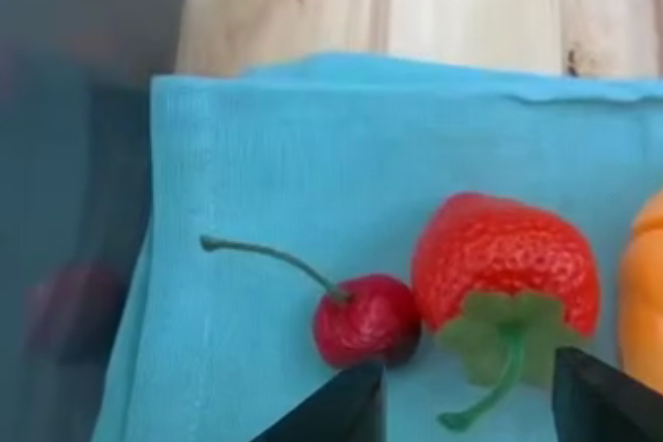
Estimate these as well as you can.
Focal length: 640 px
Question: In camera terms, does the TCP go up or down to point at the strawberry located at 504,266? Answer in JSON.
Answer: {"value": "up"}

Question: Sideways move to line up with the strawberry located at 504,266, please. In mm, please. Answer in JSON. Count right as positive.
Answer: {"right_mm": 8}

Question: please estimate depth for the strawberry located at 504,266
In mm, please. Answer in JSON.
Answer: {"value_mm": 120}

